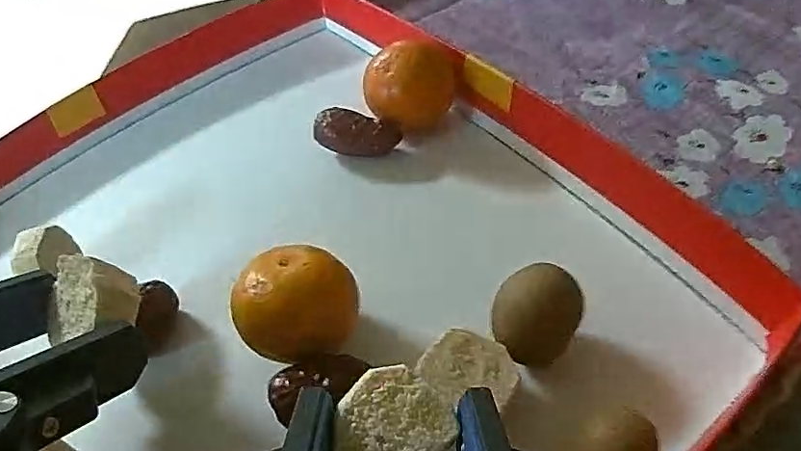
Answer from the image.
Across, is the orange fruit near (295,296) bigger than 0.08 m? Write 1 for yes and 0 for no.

0

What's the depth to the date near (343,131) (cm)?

21.0

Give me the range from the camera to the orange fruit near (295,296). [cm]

14.6

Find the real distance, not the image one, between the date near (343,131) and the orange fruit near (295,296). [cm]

8.5

